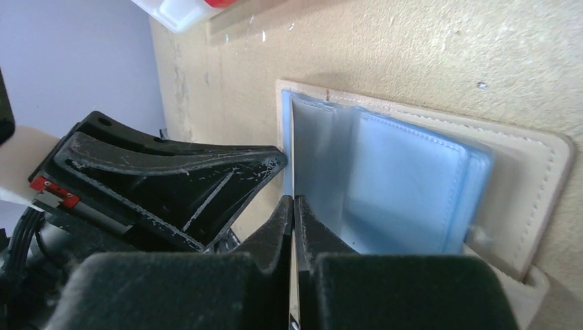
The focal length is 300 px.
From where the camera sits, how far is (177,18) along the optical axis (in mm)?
246

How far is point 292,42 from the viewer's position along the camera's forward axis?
17.8 cm

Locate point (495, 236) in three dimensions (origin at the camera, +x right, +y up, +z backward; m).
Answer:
(0.067, -0.023, -0.100)

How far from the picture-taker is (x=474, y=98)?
0.318 ft

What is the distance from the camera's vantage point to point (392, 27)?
0.117 meters

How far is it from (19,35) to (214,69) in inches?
17.97

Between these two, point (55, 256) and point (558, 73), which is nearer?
point (558, 73)

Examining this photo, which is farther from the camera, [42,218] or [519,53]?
[42,218]

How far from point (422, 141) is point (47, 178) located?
0.169m

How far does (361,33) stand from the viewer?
13.1 centimetres

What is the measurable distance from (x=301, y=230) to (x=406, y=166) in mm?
55

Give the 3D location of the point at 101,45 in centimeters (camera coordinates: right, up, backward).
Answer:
(-37.9, 24.2, -57.1)

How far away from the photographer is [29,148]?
15.9 cm

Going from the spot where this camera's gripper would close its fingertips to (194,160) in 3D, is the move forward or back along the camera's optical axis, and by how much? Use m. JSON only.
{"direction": "forward", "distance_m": 0.027}

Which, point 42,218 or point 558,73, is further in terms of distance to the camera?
point 42,218

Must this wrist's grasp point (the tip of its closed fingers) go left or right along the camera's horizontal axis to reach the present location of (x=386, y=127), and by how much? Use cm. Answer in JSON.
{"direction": "right", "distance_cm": 4.0}

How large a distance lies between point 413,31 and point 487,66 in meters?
0.031

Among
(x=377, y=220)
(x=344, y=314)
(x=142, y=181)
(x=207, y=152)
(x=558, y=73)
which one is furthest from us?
(x=207, y=152)

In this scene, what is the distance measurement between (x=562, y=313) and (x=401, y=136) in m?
0.076

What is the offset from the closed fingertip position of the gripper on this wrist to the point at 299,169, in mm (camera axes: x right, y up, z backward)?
(3, 16, -40)

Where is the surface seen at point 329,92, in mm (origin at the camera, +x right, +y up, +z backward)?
(17, 41, -157)

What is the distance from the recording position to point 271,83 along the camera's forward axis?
20.9 centimetres

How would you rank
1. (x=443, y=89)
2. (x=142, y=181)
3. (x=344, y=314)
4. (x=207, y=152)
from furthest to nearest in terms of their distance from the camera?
(x=207, y=152) → (x=142, y=181) → (x=443, y=89) → (x=344, y=314)

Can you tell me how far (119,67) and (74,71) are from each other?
0.251 ft

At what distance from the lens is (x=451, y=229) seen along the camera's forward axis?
0.109 meters

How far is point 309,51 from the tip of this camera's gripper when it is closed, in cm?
8.3

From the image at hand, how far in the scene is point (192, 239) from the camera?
185 mm
